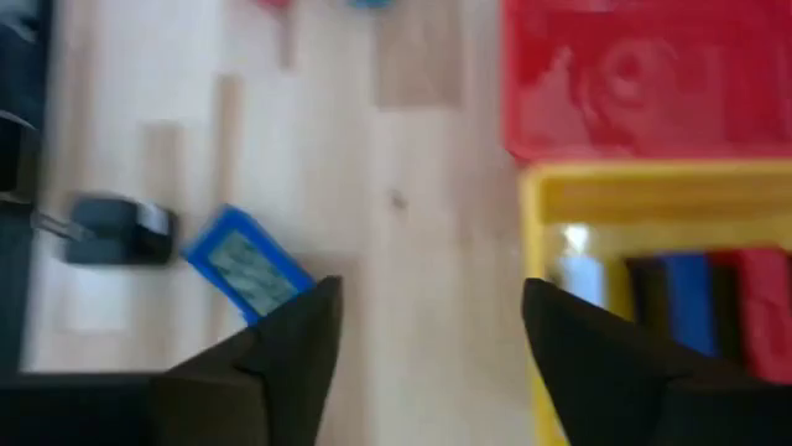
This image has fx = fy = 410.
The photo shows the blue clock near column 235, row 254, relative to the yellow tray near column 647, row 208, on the left.
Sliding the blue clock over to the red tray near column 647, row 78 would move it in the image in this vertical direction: up.
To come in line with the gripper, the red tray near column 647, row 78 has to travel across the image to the left.
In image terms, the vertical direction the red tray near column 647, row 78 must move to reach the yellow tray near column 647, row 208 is down.
